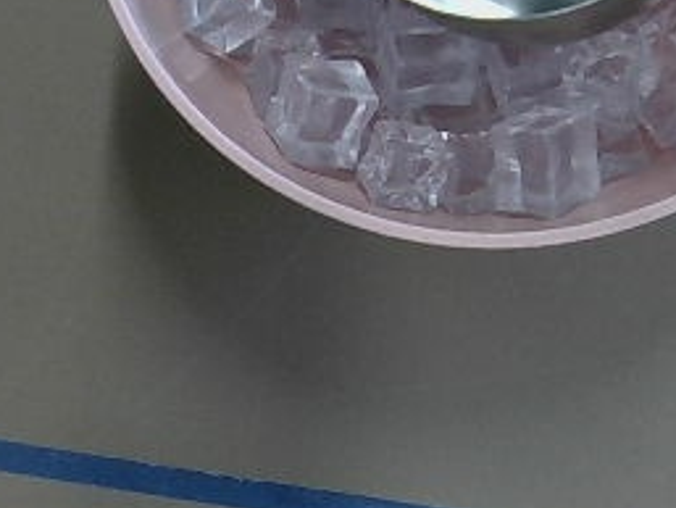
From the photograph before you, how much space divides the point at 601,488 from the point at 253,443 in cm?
10.8

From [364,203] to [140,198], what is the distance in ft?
0.313

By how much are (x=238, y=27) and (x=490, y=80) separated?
7.0cm

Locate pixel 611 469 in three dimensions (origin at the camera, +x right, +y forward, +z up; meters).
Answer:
(0.084, 0.375, -0.066)

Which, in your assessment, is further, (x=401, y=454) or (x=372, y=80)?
(x=401, y=454)

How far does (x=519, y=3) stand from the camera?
299mm

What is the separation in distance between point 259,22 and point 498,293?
113 millimetres

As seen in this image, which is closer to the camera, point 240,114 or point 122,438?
point 240,114

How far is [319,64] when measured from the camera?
1.116 ft

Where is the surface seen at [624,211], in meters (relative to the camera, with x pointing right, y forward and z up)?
(0.067, 0.292, 0.010)

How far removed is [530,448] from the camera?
0.376 meters

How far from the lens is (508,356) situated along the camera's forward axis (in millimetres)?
379

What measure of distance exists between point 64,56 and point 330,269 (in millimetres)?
111

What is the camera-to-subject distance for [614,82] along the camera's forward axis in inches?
12.97

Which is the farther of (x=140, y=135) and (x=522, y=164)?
(x=140, y=135)

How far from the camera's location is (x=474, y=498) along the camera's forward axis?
376 mm

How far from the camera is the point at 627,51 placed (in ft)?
1.078

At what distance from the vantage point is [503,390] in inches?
14.90

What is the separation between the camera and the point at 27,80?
394mm

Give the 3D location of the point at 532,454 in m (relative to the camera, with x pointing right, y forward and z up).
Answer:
(0.060, 0.376, -0.062)

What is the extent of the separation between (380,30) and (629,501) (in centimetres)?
16.1
